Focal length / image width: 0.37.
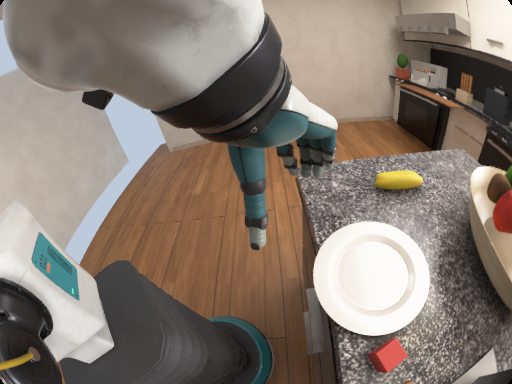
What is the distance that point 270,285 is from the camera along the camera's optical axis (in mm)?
1292

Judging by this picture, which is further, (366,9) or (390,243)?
(366,9)

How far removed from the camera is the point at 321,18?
6.914 feet

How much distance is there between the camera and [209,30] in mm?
35

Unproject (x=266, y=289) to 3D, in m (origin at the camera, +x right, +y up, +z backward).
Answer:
(0.077, -0.714, -1.272)

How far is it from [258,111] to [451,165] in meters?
1.03

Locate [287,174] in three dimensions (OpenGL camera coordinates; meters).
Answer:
(0.386, 0.214, -2.309)

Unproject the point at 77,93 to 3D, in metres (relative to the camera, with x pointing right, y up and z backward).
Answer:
(-3.610, 1.992, -2.268)

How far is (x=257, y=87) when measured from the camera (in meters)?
0.06

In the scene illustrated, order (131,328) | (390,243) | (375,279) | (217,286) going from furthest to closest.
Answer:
1. (217,286)
2. (390,243)
3. (375,279)
4. (131,328)

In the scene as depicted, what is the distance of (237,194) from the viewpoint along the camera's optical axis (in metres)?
2.19

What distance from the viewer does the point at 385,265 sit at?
0.36 m

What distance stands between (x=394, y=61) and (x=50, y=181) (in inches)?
258.26

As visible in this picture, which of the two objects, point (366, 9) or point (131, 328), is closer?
point (131, 328)

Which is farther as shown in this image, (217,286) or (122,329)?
(217,286)

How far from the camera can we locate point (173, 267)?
154.6 cm

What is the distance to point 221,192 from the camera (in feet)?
7.48

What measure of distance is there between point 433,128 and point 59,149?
6.06 metres

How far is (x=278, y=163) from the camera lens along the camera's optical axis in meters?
2.54

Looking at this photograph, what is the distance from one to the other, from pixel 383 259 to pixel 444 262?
0.654 ft

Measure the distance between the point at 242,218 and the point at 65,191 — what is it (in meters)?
3.22

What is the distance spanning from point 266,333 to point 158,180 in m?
2.75

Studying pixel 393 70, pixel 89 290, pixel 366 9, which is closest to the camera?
pixel 89 290
